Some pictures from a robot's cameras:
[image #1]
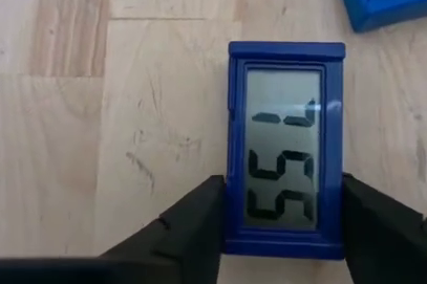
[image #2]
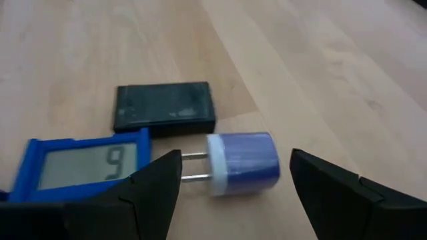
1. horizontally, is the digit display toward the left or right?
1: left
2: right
1
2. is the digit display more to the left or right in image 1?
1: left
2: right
2
